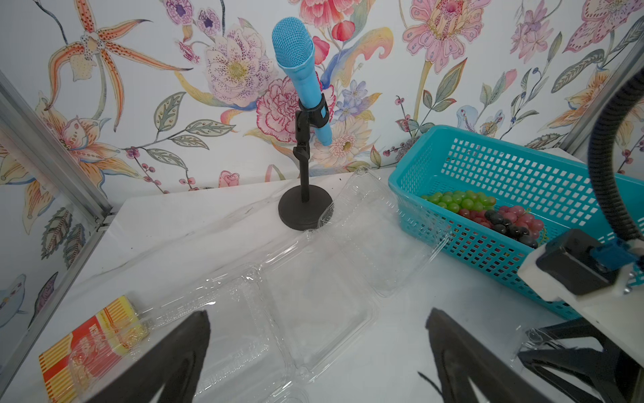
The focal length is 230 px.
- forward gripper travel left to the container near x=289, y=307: 16.0 cm
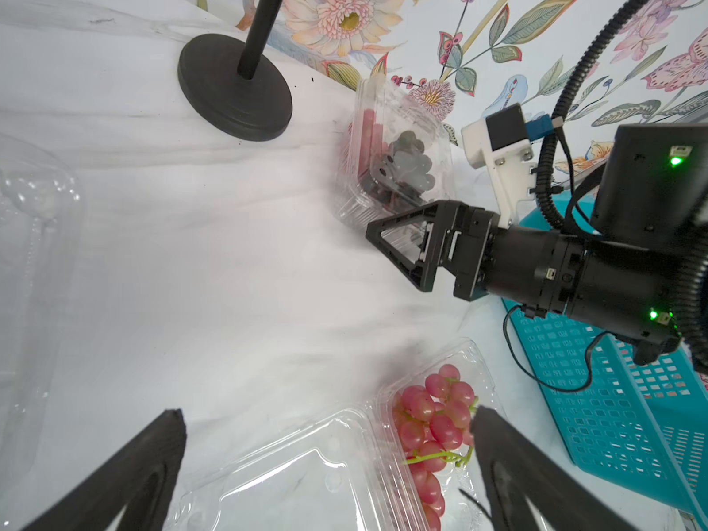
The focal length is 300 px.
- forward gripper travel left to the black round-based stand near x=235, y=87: 25.2 cm
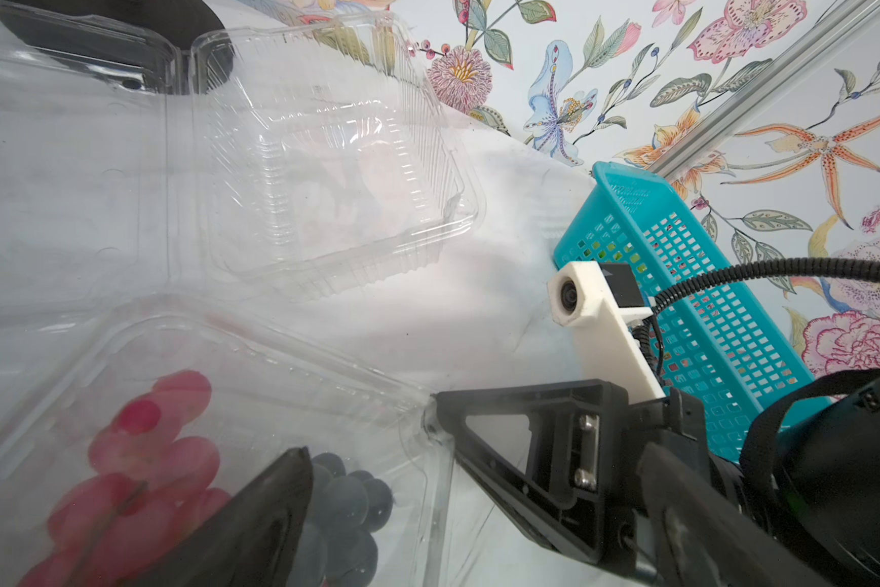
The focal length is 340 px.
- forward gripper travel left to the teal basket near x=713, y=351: 15.2 cm
